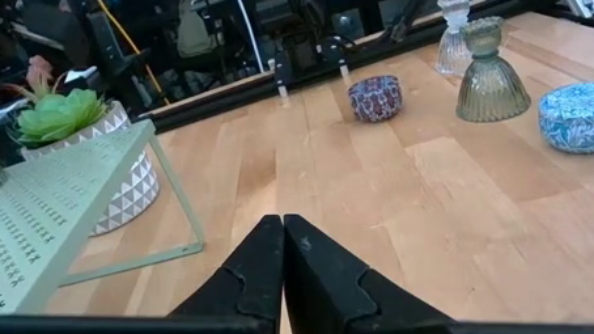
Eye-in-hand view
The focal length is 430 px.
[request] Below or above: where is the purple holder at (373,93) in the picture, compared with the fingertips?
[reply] above
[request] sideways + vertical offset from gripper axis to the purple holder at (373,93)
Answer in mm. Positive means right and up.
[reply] (150, -44)
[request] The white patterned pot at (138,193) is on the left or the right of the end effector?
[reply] left
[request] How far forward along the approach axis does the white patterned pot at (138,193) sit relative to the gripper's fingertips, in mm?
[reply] 389
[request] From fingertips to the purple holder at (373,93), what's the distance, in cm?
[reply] 43.9
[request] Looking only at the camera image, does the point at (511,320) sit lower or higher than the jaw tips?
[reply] lower
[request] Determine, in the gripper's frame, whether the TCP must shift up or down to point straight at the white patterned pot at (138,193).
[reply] down
